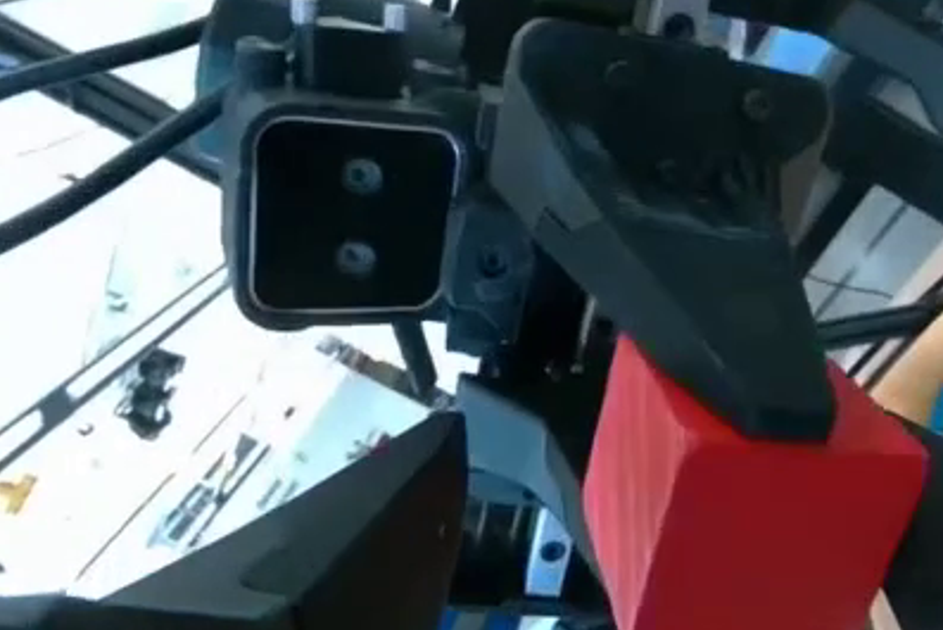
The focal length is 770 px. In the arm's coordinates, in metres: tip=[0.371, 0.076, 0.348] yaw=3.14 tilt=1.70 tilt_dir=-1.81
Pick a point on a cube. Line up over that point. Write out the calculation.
Cube: at (747, 512)
Where the gripper would land: (662, 447)
Offset right in the picture ≈ 0.003 m
Offset up in the picture ≈ -0.026 m
Picture right, in the arm's axes = (cos(yaw), sin(yaw)) = (cos(3.14), sin(3.14)) = (-1.000, 0.002)
Picture up, in the arm's axes = (-sin(yaw), cos(yaw)) = (-0.002, -1.000)
Move = offset right × picture right + offset up × picture up = 0.003 × (-1.000, 0.002) + (-0.026) × (-0.002, -1.000) = (-0.003, 0.026) m
New position = tip + move = (0.371, 0.076) + (-0.003, 0.026) = (0.368, 0.102) m
Length of the move = √((-0.003)² + 0.026²) = 0.026 m
Lined up to begin with (within 0.02 m)? 0.026 ≥ 0.02, so no
